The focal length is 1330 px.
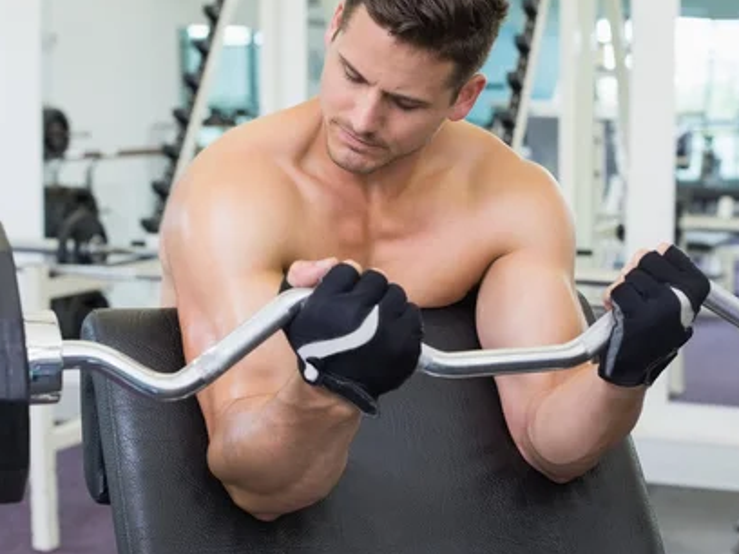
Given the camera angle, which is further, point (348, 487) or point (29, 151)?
point (29, 151)

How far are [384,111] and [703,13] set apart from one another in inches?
172

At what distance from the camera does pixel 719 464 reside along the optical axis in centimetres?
410

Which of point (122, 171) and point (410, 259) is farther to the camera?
point (122, 171)

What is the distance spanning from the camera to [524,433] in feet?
5.17

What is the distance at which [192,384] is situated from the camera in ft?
3.57

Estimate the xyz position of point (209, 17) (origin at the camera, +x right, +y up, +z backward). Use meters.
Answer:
(-0.60, 0.98, -5.04)

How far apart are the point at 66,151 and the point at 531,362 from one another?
4515 millimetres

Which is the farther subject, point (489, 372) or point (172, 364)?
point (172, 364)

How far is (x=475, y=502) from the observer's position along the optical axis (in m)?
1.55

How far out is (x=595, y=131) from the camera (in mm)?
5328

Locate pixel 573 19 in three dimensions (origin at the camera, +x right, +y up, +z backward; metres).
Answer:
(0.78, 0.98, -5.04)

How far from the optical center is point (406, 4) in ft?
4.75

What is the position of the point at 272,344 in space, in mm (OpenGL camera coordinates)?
(-108, -76, -1496)

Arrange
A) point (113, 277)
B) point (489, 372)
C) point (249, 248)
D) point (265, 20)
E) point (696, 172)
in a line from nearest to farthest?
point (489, 372), point (249, 248), point (113, 277), point (265, 20), point (696, 172)

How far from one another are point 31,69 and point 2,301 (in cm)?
426

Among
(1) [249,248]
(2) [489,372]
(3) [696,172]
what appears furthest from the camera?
(3) [696,172]

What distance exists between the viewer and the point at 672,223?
4181mm

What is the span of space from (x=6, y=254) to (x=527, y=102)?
13.1ft

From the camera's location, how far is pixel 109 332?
5.14ft

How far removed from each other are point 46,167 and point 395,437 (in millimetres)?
4043

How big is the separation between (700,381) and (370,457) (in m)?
4.42

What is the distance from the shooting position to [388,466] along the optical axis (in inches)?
61.2
